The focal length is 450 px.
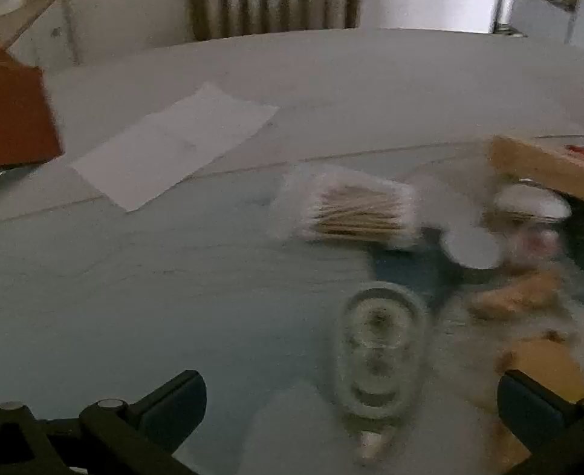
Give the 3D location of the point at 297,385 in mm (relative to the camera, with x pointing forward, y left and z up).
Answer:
(219, -2, -74)

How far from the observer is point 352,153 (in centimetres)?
35.9

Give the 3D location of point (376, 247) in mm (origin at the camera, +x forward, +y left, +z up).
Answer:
(284, -53, -6)

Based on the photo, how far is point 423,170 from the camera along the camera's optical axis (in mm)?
343

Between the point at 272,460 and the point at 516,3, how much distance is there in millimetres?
3311

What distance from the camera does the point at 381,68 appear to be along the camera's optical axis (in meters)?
0.481

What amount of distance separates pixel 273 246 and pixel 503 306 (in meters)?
0.144

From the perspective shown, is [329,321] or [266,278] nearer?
[329,321]

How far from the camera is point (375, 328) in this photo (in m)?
0.224

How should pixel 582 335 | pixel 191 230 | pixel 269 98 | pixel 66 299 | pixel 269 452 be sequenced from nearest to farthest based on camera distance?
pixel 269 452, pixel 582 335, pixel 66 299, pixel 191 230, pixel 269 98

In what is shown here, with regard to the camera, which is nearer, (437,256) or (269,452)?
(269,452)

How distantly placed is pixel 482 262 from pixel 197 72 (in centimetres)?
37.6

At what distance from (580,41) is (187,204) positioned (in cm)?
275.0

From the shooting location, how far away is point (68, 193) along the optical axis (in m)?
0.338

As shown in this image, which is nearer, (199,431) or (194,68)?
(199,431)

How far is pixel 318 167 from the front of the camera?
0.347 meters

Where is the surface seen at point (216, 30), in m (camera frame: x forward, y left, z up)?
(1.142, 0.219, 0.565)

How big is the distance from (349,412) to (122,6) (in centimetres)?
119.8

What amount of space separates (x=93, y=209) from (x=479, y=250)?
0.906ft

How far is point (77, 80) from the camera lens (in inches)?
19.80

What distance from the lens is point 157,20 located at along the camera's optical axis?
1099 mm

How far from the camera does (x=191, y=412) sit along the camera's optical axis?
129mm

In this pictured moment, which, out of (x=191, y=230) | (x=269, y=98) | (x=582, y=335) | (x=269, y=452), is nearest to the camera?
(x=269, y=452)
